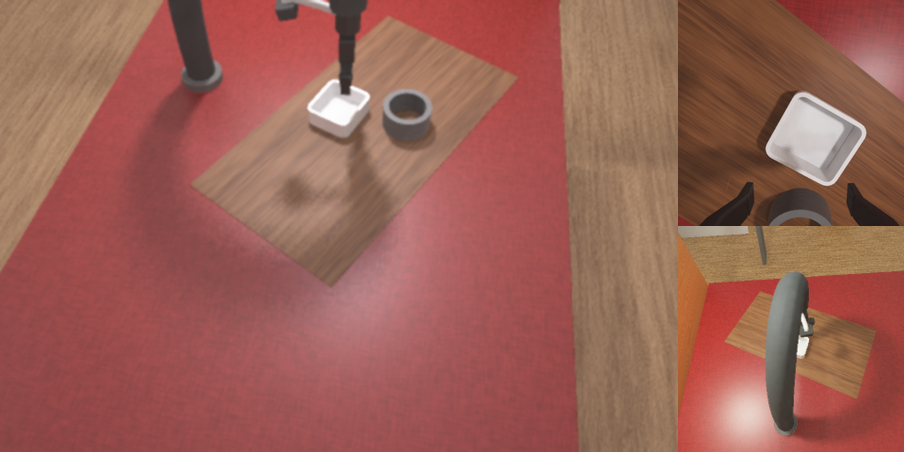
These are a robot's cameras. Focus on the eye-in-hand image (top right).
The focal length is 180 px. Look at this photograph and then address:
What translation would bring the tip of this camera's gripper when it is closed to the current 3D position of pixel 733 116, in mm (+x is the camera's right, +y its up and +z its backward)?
(-92, 62, -114)

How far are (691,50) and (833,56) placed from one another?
19.5cm

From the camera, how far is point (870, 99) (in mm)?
253

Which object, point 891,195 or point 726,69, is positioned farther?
point 891,195

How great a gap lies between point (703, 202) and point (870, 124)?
290 mm

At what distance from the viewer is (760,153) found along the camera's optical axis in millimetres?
277

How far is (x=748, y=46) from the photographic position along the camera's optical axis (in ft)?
0.815

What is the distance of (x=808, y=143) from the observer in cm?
26.7

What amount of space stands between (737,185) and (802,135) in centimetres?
13.3

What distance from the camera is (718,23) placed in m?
0.245

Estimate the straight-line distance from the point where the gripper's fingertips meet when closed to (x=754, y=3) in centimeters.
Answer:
23.5

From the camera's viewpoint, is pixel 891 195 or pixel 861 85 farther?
pixel 891 195

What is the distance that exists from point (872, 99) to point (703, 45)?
0.810ft

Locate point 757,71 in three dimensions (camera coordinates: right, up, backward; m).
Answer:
(-0.047, 0.058, -0.254)

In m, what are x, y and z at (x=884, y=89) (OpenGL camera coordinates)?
(0.133, 0.033, -0.249)

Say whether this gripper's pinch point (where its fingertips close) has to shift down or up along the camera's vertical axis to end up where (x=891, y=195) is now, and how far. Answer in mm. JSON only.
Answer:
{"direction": "down", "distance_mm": 64}

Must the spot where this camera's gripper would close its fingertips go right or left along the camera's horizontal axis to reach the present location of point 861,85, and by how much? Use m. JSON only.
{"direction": "right", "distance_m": 0.091}

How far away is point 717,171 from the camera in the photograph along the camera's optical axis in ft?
0.938

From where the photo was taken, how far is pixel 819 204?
0.846ft

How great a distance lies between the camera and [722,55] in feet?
0.828

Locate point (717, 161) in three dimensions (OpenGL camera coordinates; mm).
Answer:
(-113, -75, -283)

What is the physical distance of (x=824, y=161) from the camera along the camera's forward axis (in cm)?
27.1

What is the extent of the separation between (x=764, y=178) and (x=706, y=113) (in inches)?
5.16

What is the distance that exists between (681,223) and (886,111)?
37.4 cm

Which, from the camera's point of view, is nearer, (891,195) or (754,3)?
(754,3)
